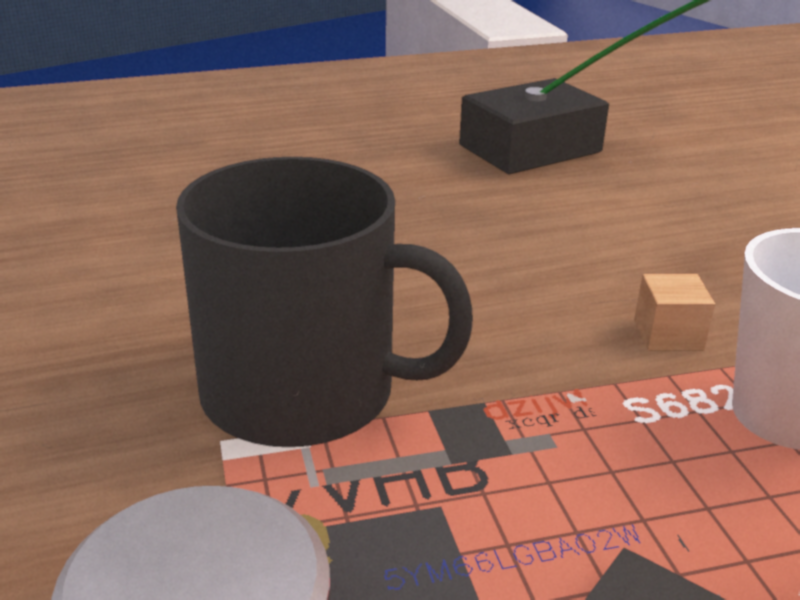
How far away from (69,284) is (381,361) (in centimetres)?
20.5

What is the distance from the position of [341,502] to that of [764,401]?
7.22 inches

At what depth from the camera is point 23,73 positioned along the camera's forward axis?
10.188 feet

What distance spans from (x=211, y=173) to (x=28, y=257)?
0.611ft

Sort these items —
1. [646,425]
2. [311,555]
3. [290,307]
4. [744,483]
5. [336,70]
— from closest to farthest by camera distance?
1. [311,555]
2. [290,307]
3. [744,483]
4. [646,425]
5. [336,70]

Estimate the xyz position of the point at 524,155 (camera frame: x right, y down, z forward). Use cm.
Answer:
(8.5, -9.9, 62.6)

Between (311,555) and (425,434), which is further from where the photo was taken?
(425,434)

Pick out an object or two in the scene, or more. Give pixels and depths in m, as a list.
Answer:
- mug (304,306): 0.350 m

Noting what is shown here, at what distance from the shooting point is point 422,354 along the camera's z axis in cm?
44.9

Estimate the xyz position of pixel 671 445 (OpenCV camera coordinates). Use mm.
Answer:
(117, 63, 392)

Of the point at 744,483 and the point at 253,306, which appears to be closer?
the point at 253,306

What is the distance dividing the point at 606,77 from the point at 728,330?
409mm

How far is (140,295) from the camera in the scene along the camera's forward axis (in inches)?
19.30

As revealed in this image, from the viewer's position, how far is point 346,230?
420mm

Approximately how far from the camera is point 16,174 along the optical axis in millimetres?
618

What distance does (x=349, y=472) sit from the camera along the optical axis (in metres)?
0.374

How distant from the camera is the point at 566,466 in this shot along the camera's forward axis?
0.380 metres

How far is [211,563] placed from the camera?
28.7 centimetres
